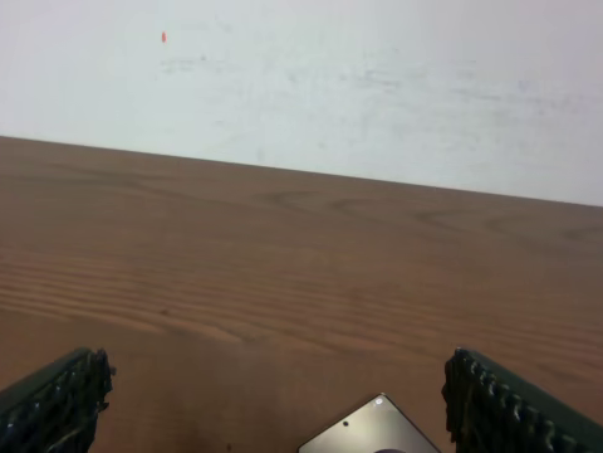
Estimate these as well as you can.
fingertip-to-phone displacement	Right: 63 mm, down: 156 mm, forward: 104 mm
